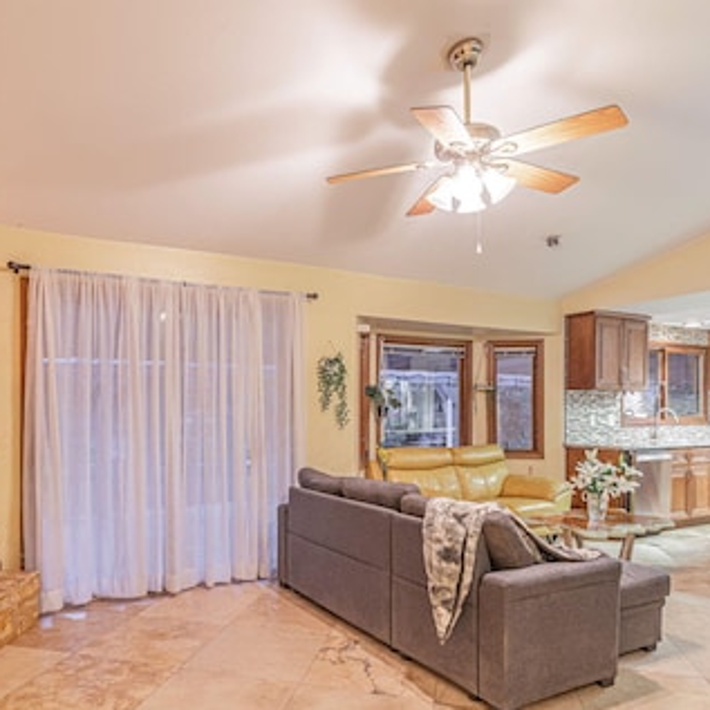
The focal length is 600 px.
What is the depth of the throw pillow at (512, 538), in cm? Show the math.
Opposite edges: (486, 553), (541, 553)
True size: about 25.5 cm
Size in the image = 541 - 486 = 55 px
Depth = focal length * true size / size in the image = 600 * 25.5 / 55 = 278.2 cm
